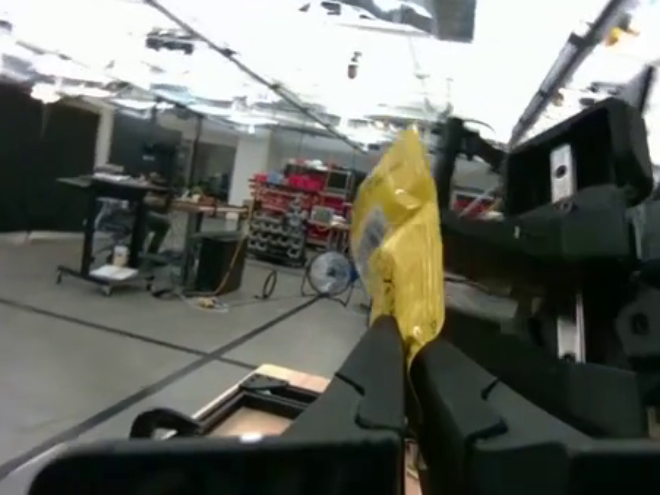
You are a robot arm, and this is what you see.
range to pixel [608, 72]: 14 feet
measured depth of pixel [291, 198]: 19 feet
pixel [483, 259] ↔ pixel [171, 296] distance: 15 feet
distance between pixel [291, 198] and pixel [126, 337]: 9 feet
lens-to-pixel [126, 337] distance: 11 feet
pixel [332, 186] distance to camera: 19 feet
